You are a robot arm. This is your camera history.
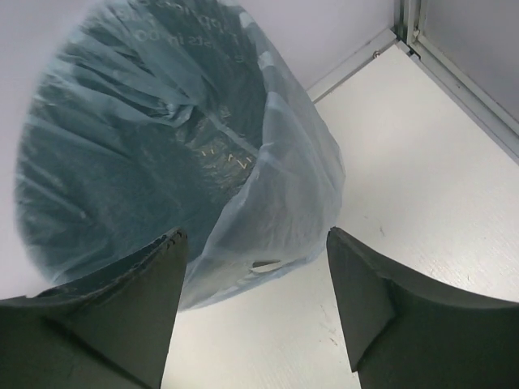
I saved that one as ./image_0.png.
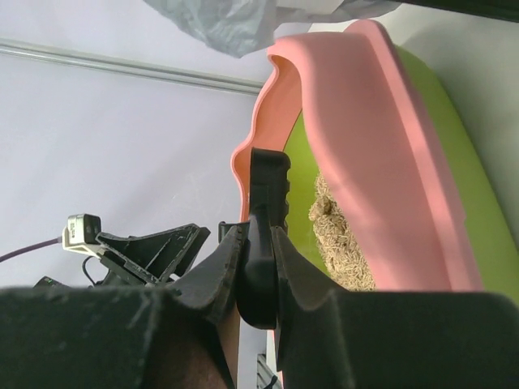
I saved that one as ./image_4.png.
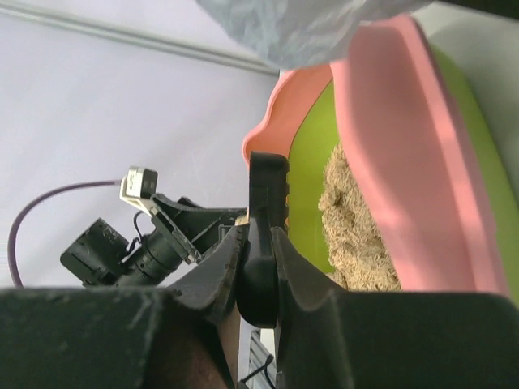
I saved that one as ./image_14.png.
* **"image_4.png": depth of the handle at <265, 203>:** 20 centimeters
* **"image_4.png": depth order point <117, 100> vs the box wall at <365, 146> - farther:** Point <117, 100>
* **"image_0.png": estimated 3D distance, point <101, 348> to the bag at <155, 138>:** 33 centimeters
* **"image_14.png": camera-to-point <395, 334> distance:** 3 centimeters
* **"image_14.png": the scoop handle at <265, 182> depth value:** 20 centimeters
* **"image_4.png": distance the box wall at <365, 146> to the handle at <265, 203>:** 7 centimeters
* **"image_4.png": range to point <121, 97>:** 81 centimeters
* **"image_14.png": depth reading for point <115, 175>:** 76 centimeters
